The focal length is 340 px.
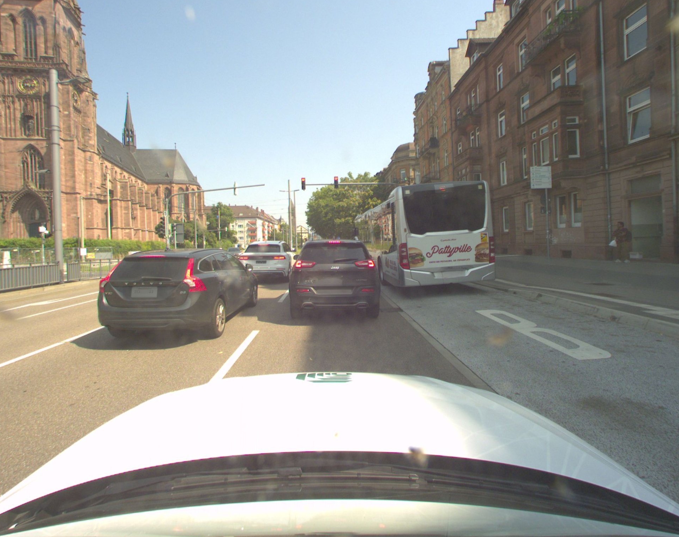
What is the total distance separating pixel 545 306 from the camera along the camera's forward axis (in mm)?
7376

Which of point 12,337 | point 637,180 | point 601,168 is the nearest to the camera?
point 12,337

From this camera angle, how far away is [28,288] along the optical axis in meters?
11.9

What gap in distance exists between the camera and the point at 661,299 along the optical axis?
7168mm

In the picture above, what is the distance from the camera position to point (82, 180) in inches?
2392

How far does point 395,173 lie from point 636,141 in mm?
49952

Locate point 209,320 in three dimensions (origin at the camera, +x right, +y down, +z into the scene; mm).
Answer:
(-2036, 792, 5259)

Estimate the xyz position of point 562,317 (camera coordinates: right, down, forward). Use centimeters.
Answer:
(390, 83, 638)

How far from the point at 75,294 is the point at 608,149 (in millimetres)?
23552

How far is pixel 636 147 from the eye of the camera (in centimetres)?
1502

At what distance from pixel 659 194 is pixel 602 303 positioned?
11.7 meters

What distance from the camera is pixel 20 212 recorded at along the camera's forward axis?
53828 mm

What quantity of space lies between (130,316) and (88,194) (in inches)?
2901

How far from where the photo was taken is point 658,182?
47.5ft

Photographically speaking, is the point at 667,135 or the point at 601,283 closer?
the point at 601,283

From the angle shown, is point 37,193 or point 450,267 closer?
point 450,267

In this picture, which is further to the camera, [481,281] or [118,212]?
[118,212]

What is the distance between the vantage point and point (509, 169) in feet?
81.8

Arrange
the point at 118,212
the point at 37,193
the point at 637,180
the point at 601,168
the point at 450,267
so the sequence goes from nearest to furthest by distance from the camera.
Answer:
1. the point at 450,267
2. the point at 637,180
3. the point at 601,168
4. the point at 37,193
5. the point at 118,212

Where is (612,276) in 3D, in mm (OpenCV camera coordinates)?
(8519, 216, 11344)

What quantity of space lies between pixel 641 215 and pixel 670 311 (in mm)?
13146

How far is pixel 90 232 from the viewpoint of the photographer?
6197 cm

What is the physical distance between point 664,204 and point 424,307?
12890mm
